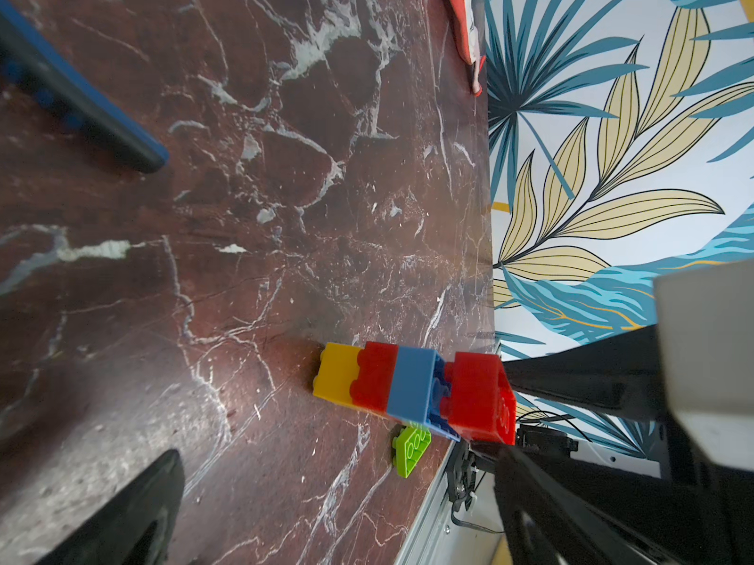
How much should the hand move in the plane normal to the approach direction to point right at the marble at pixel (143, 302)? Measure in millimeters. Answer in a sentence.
The alignment correction needed for the marble at pixel (143, 302) in the end effector's frame is 75 millimeters to the left and 27 millimeters up.
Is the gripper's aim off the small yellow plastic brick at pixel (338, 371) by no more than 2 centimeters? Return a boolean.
false
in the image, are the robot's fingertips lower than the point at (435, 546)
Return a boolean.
False.
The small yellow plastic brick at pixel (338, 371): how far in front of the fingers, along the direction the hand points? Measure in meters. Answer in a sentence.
The small yellow plastic brick at pixel (338, 371) lies ahead of the gripper tips, along the gripper axis, by 0.081 meters.
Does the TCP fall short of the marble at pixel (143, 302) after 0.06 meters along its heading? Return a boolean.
false
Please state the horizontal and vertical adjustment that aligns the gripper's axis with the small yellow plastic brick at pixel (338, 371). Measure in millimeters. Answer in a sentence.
Aligning the claw with the small yellow plastic brick at pixel (338, 371) in the gripper frame takes 1 millimeter to the left and 40 millimeters down.
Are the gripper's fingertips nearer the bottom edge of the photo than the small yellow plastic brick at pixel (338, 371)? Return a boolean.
True.
